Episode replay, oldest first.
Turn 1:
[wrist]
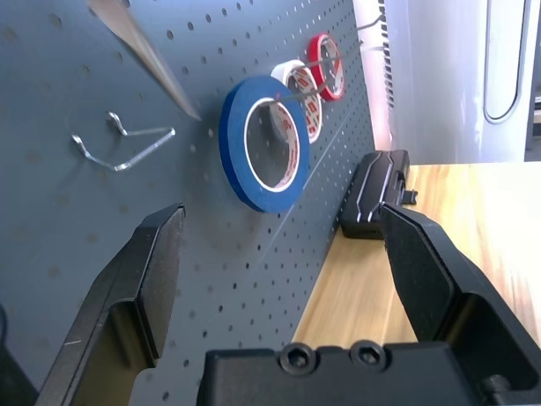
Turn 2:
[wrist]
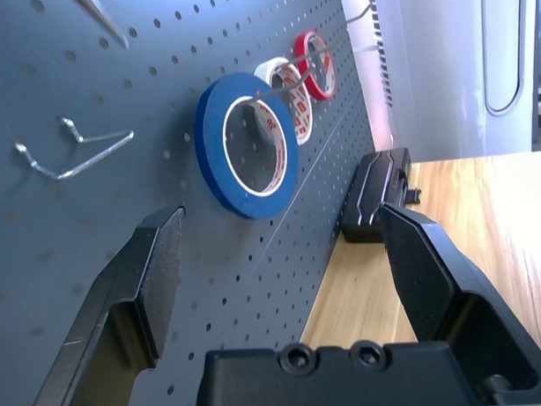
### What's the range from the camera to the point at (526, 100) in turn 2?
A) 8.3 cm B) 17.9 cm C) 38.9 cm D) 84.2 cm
D

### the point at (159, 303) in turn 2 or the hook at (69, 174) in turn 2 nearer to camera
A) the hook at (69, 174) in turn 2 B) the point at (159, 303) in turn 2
B

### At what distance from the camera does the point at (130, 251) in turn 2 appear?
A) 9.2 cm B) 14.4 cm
A

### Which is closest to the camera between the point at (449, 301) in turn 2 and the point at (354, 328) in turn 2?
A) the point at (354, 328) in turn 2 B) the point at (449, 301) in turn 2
B

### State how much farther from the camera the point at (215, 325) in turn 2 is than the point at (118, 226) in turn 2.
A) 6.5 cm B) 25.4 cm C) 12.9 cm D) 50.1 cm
A

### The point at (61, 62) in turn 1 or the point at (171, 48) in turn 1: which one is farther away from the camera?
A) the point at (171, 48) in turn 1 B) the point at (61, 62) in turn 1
A

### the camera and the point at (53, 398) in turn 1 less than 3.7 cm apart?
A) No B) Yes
A

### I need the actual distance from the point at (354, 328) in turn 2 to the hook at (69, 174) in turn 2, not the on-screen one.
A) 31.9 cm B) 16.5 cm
A

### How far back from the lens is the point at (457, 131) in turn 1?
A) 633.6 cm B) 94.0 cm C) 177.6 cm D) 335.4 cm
B

